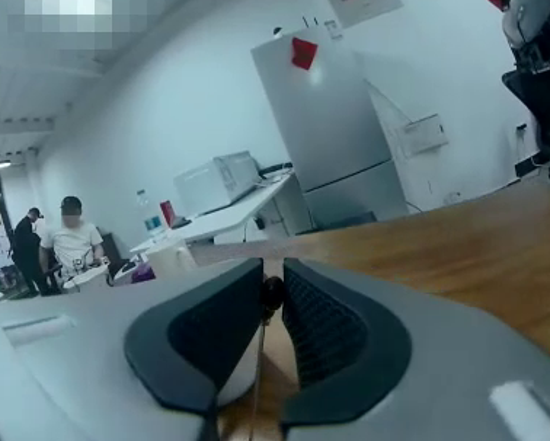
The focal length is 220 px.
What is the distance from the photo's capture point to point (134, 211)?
2.374 metres

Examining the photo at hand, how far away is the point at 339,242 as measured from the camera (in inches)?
14.81

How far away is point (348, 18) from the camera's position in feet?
3.225

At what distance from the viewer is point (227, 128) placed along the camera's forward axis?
166.6 centimetres

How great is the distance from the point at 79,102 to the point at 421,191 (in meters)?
4.101

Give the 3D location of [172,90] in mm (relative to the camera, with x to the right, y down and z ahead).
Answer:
(-983, -1157, 1696)

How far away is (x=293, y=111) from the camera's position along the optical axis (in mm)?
994

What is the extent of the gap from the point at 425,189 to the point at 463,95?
0.667m

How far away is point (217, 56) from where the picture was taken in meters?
1.455

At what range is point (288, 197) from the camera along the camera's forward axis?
5.619ft

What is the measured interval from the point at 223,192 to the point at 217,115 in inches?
37.68

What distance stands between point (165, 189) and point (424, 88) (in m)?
2.376

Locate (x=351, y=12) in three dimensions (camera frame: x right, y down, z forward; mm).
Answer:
(512, -1307, 959)

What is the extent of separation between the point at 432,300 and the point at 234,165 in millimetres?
1196

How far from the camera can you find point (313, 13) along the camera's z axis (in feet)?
3.349

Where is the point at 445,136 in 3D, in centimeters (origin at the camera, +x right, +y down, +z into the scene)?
(109.1, -46.9, 110.5)

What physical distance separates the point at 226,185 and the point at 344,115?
688 millimetres

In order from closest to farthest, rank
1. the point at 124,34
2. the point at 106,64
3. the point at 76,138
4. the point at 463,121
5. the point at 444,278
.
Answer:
1. the point at 444,278
2. the point at 463,121
3. the point at 124,34
4. the point at 106,64
5. the point at 76,138

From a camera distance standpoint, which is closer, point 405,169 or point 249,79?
point 405,169

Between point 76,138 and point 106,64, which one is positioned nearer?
point 106,64

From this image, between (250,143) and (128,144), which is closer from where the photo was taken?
(250,143)

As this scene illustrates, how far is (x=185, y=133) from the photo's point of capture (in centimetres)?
180.4

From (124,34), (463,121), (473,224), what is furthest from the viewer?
(124,34)
